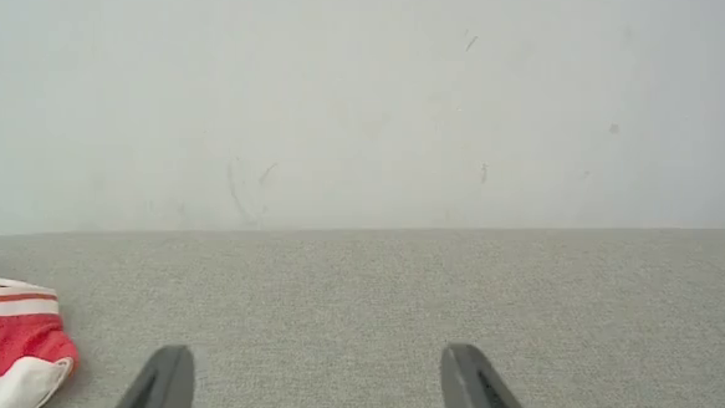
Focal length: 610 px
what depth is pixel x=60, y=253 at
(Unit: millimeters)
Somewhere near 481 millimeters.
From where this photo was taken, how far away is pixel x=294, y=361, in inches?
Looks like 13.0 inches.
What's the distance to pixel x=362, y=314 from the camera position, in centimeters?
Somewhere near 37.4 centimeters.
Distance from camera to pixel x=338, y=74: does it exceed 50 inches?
Nope.
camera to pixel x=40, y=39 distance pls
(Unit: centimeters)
Roughly 60.7 centimeters.
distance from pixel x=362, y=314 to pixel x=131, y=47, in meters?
Around 0.390 meters, point to point.
